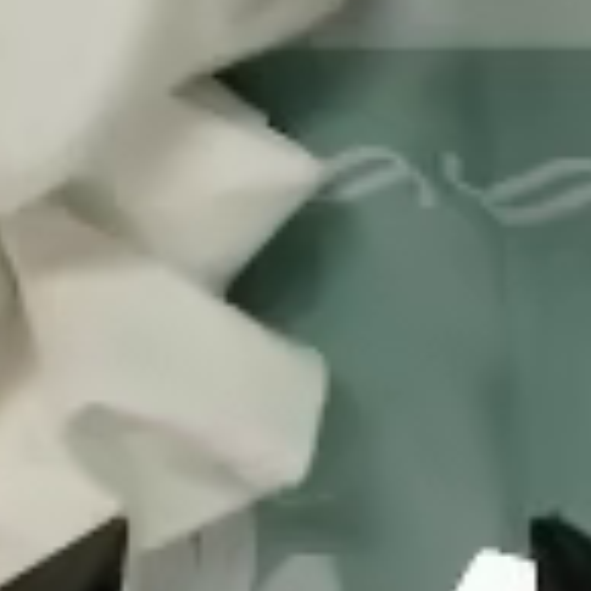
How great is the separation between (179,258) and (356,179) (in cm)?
3.0

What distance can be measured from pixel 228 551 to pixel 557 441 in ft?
0.280

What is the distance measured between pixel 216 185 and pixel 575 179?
0.056m

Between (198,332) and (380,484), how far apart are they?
41 mm

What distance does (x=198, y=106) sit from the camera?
0.210 meters

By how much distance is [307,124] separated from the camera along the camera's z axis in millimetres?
215

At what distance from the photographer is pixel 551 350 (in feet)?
0.637

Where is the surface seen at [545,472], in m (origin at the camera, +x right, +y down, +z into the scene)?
(0.036, 0.026, 0.201)

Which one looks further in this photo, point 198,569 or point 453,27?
point 198,569

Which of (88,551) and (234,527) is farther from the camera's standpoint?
(234,527)

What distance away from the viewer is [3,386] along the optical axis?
22.5cm

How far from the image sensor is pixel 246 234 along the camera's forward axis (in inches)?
8.46

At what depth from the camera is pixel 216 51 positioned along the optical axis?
0.668 feet

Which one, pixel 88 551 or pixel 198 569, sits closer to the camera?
pixel 88 551

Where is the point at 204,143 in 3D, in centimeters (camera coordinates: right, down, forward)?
(-1.4, -2.3, 21.0)

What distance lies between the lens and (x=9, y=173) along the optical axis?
19.7 centimetres

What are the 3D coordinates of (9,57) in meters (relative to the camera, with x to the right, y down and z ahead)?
(-0.040, -0.033, 0.194)

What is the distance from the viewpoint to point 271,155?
21.1 centimetres

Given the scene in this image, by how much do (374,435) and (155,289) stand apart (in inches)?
1.70

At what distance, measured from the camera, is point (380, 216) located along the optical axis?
8.26 inches

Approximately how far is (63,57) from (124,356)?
0.047 meters
